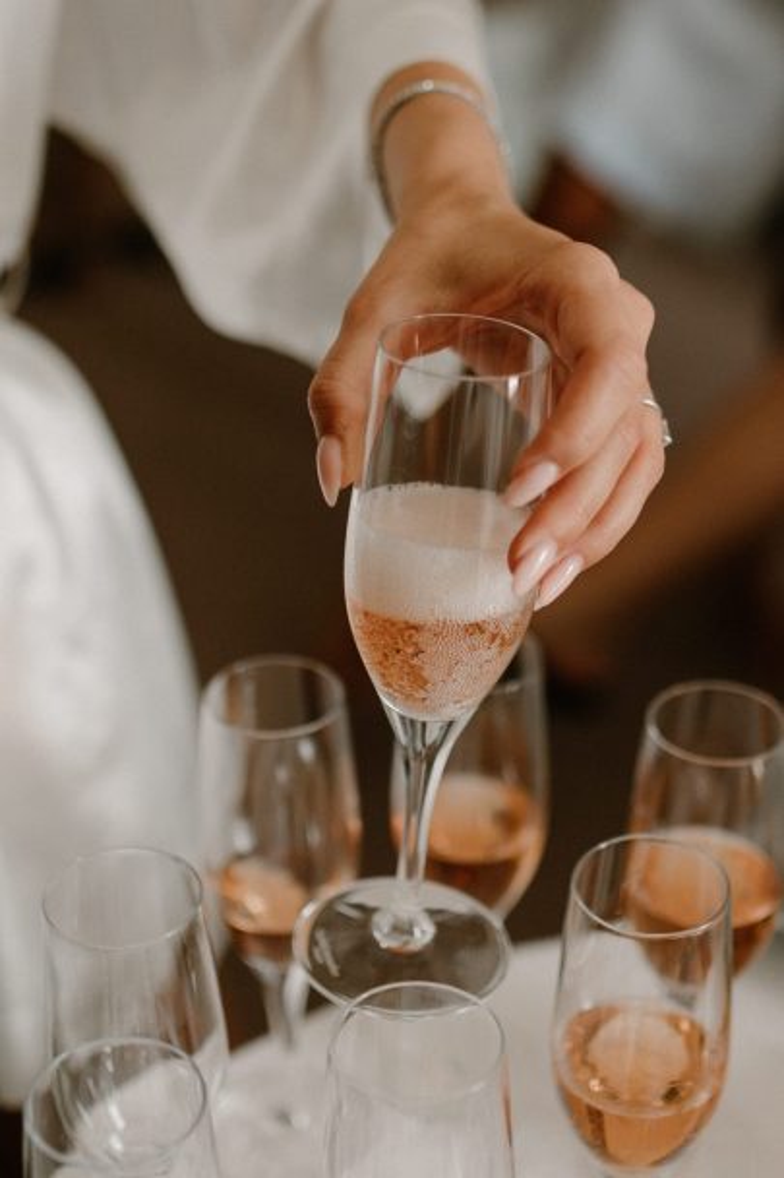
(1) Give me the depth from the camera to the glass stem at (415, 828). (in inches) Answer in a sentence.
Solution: Along the camera's viewing axis, the glass stem at (415, 828) is 35.3 in out.
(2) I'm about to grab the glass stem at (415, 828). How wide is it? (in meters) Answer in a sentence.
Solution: From the image, the width of the glass stem at (415, 828) is estimated at 0.008 m.
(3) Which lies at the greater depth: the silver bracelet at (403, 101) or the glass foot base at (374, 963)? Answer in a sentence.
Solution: In terms of distance to the camera, between the silver bracelet at (403, 101) and the glass foot base at (374, 963) the larger belongs to the silver bracelet.
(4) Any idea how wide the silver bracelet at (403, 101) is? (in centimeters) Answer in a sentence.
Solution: The silver bracelet at (403, 101) is approximately 5.1 cm in width.
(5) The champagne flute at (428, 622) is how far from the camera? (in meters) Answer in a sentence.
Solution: The estimated depth of the champagne flute at (428, 622) from the camera is 0.810 m.
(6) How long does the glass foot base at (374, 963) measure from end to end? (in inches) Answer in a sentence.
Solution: From one end to the other, the glass foot base at (374, 963) is roughly 2.8 in.
